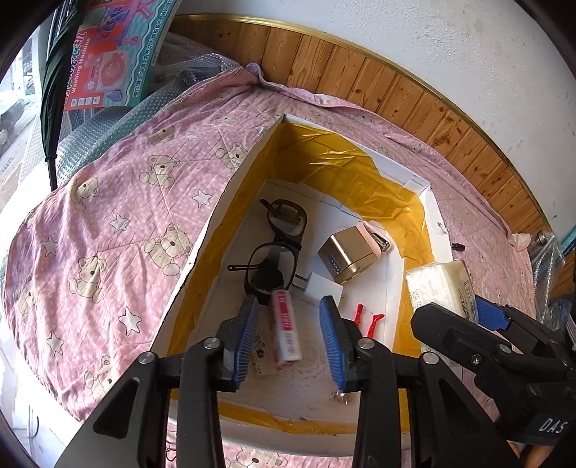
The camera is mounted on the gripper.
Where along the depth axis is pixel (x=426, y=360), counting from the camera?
About 2.4 in.
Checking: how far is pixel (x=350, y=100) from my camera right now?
About 20.5 in.
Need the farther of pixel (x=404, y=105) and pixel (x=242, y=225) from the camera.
Pixel (x=404, y=105).
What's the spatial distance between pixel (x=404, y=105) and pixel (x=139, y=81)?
About 27.5 in.
